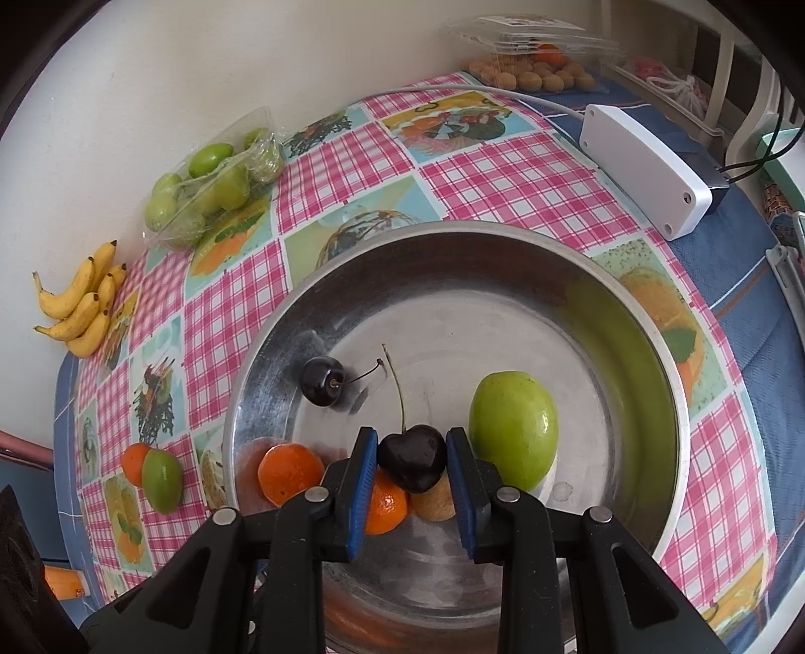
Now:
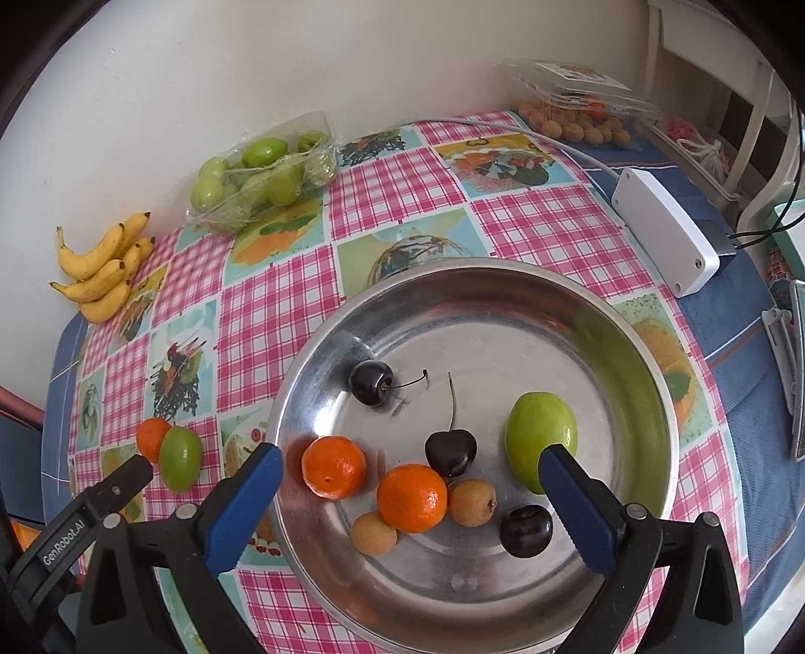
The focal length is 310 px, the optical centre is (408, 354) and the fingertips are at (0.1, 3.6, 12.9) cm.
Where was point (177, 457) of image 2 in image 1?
[158, 480]
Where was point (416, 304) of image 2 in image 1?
[361, 287]
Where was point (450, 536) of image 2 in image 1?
[421, 541]
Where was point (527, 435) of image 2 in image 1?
[492, 428]
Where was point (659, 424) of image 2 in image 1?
[662, 392]
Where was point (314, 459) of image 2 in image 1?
[266, 473]
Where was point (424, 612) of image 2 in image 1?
[405, 626]
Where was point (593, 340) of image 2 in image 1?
[571, 300]
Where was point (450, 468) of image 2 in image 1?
[410, 470]
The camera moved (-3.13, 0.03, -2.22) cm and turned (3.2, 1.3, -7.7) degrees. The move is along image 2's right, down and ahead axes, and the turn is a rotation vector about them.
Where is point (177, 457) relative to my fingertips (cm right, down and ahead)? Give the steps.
In image 1: (158, 480)
Lens distortion: too large to triangulate
Depth by eye ~ 17.1 cm
Right of the camera ~ -16.9 cm
Down from the camera ~ 7.5 cm
From the fingertips = (right, down, depth) - fingertips = (-16.9, 7.5, 17.1) - (0.1, 3.6, 12.9) = (-17.0, 3.9, 4.2) cm
Would closing now pinch that exact spot? no
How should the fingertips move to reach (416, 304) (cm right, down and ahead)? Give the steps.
In image 1: (361, 287)
Lens distortion: small
Corrected for the turn = (361, 287) rotated by (-3.2, -1.3, 7.7) degrees = (363, 299)
Disparity in x = 363 - 416 = -53 px
Pixels from centre = 363 - 408 = -45 px
Depth = (focal length * move right - pixels from centre * move ahead) / disparity = (310 * (-3.13) - (-45) * (-2.22)) / (-53) = (-970.3 - 99.9) / (-53) = -1070.2 / (-53) = 20.2 cm
Right of the camera = (x - centre x) * depth / focal length = (416 - 408) * 20.2 / 310 = 0.5 cm
Down from the camera = (y - centre y) * depth / focal length = (304 - 354) * 20.2 / 310 = -3.3 cm
From the fingertips = (right, down, depth) - fingertips = (0.5, -3.3, 20.2) - (0.1, 3.6, 12.9) = (0.4, -6.9, 7.3) cm
Would closing now pinch that exact spot? no
